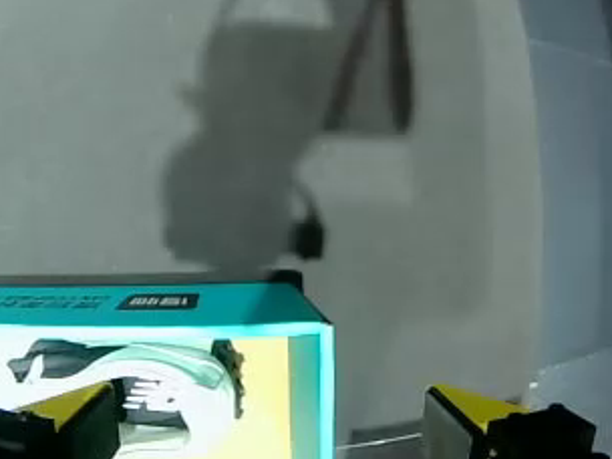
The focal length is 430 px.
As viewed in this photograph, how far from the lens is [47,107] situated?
1.093 feet

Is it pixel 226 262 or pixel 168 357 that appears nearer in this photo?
pixel 168 357

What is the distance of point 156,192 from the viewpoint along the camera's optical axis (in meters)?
0.355

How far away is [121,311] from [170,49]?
237 mm

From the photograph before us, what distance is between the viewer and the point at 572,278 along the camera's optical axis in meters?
1.344

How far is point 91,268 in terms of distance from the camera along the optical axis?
34.7 cm

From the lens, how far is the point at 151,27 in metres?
0.346

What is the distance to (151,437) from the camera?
0.282 m

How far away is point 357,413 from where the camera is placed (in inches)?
15.60

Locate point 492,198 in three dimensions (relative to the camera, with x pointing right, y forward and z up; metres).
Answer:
(0.193, 0.412, 0.033)

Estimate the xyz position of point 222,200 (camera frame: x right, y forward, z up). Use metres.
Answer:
(-0.072, 0.366, 0.026)

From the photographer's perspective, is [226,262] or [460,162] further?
[460,162]

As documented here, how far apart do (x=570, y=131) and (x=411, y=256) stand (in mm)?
1321

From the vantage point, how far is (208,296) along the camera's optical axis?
1.013ft

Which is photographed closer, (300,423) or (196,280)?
(300,423)

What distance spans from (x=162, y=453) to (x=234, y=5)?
0.389m

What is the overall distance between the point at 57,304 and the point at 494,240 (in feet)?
1.332

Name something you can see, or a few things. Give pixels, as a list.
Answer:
- grey-white shoe [93, 379]
